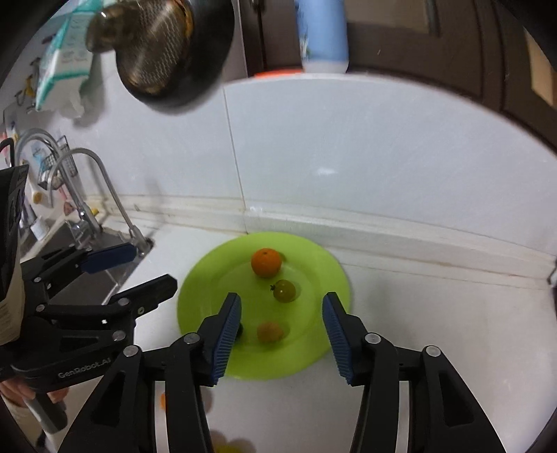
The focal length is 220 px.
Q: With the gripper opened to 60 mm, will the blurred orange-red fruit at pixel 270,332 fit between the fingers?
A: Yes
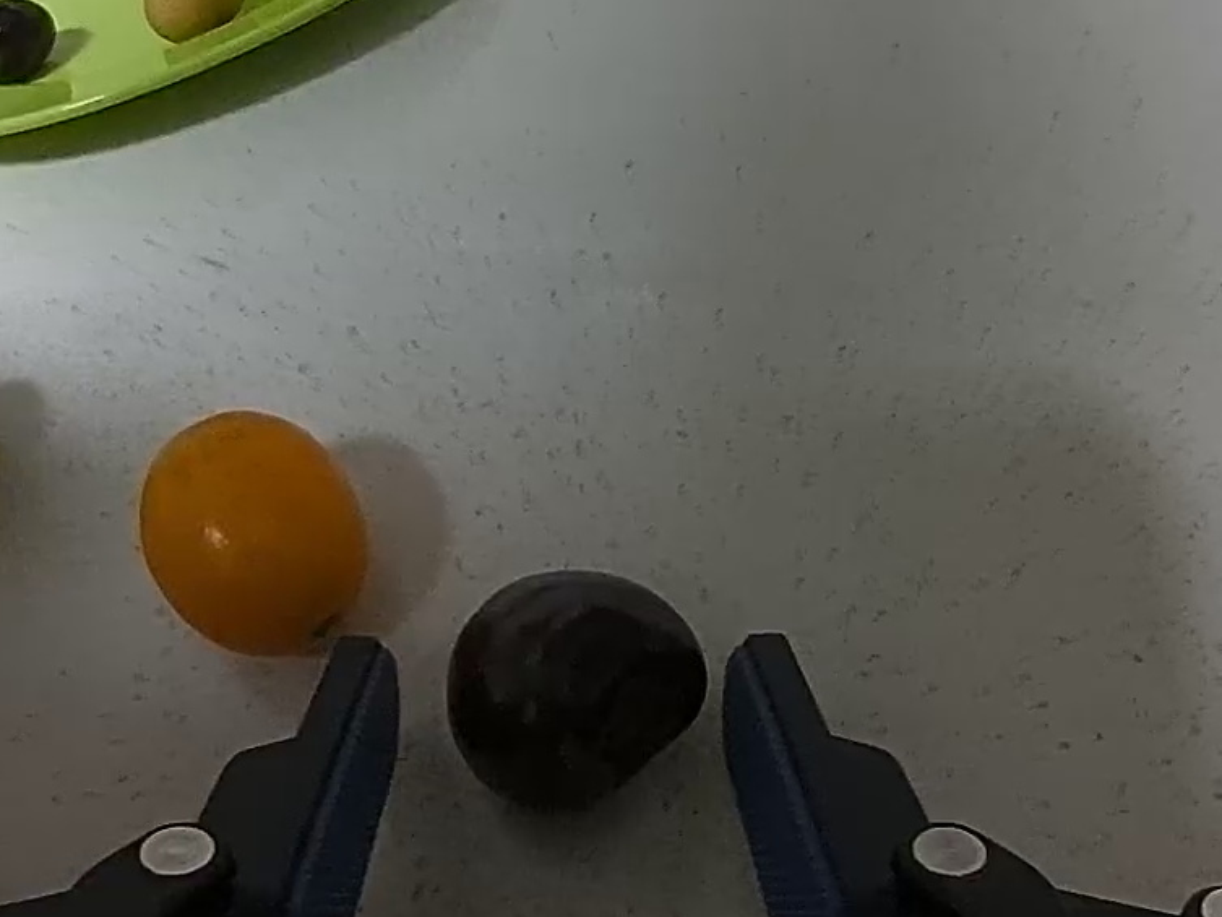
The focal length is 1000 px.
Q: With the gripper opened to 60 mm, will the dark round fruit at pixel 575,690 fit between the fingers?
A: Yes
